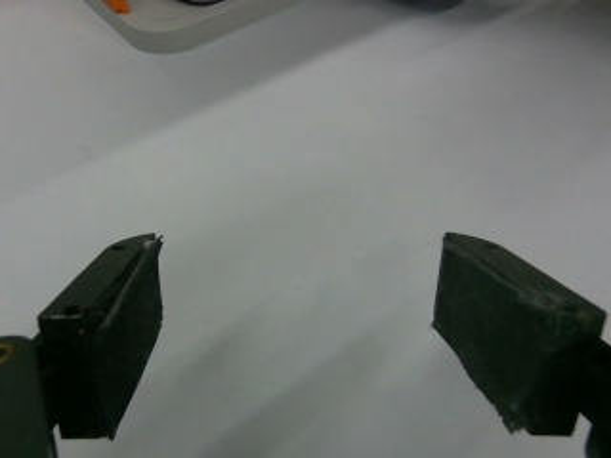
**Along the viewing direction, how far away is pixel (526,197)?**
about 16.5cm

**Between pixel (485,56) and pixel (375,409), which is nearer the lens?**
pixel (375,409)

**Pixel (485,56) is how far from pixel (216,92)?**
about 13.7cm

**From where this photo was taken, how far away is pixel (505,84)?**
about 20.5cm

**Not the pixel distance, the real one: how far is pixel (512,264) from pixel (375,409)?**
about 5.9cm

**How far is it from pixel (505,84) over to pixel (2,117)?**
about 23.3cm

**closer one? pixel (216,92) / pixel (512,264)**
pixel (512,264)

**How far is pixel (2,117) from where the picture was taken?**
about 17.4cm

